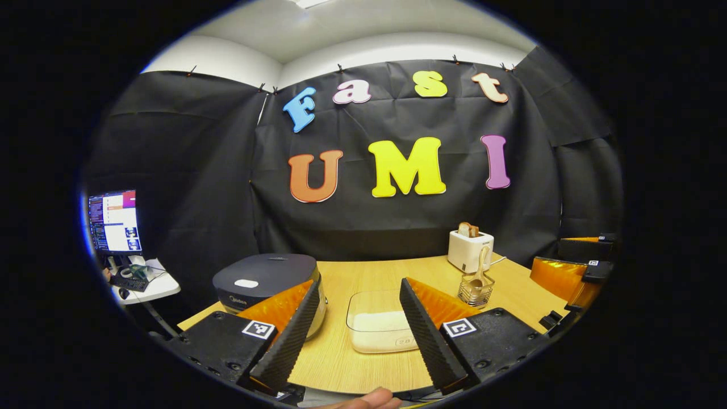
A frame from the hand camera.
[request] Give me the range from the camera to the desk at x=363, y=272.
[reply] The camera is 710 millimetres from the desk at x=363, y=272.
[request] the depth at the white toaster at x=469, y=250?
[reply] Looks like 527 millimetres.
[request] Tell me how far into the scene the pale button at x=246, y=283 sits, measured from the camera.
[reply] The pale button at x=246, y=283 sits about 245 millimetres away.
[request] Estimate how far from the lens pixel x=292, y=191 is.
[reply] 916 millimetres, roughly.
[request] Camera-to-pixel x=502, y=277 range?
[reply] Around 435 millimetres.
